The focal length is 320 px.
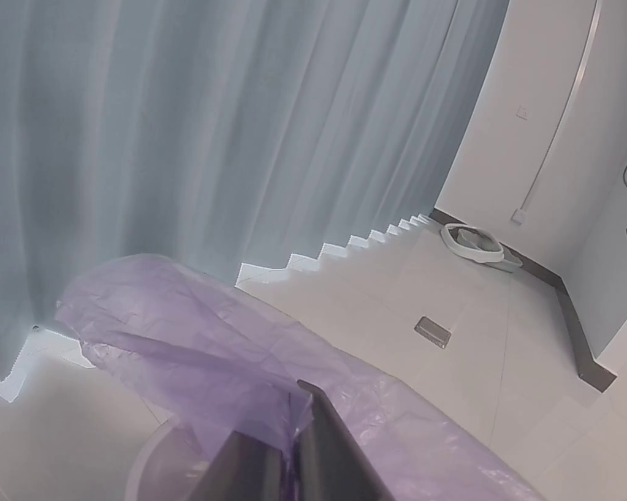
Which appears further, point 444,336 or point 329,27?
point 444,336

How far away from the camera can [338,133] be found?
0.877 metres

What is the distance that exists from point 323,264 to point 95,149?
91.3 cm

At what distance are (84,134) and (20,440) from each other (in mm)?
489

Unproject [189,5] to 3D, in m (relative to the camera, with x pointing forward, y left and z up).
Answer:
(0.392, 0.190, 0.386)

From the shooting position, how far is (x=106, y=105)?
37.3 cm

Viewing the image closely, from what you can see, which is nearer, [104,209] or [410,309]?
[104,209]

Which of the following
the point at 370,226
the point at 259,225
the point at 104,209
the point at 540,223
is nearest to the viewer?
the point at 104,209

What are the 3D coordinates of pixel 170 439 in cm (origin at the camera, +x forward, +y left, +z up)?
(26.9, 13.6, -18.9)

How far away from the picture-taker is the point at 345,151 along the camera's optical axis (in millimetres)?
956

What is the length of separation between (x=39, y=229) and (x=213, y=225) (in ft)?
1.284

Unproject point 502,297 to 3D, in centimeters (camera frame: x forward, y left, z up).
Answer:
(145.8, -93.5, -24.0)

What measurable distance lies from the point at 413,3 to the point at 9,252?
1.151 meters

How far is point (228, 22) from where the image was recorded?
0.413 meters

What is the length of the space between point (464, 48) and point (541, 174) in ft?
3.404

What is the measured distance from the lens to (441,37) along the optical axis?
99.3 cm

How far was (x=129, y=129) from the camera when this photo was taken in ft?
1.462

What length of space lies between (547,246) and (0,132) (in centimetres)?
256.1

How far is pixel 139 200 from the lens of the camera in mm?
530

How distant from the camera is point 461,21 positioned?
105.5 cm

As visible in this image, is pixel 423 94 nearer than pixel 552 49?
Yes

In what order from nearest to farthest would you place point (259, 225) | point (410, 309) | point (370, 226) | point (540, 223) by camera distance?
point (259, 225)
point (410, 309)
point (370, 226)
point (540, 223)

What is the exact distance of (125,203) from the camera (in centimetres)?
51.1
